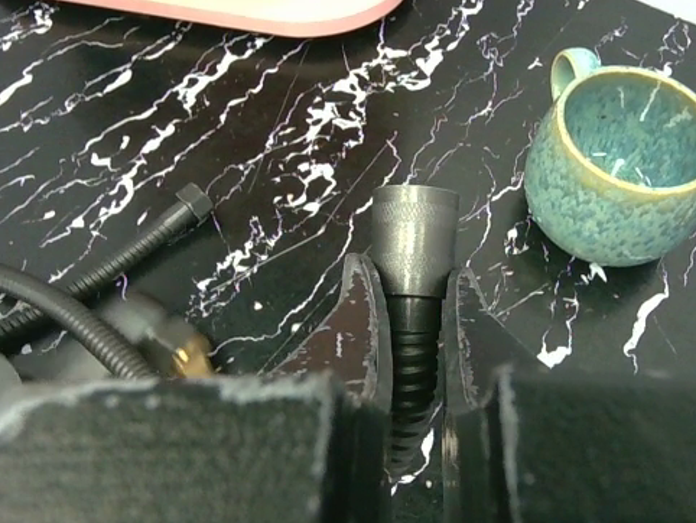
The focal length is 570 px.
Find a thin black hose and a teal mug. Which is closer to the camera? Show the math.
Thin black hose: pixel (101, 341), depth ~ 26.5 cm
Teal mug: pixel (624, 158), depth ~ 38.4 cm
Depths: 26.5 < 38.4
Closer: thin black hose
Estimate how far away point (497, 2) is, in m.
0.50
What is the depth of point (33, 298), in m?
0.29
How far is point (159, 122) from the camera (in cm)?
40.6
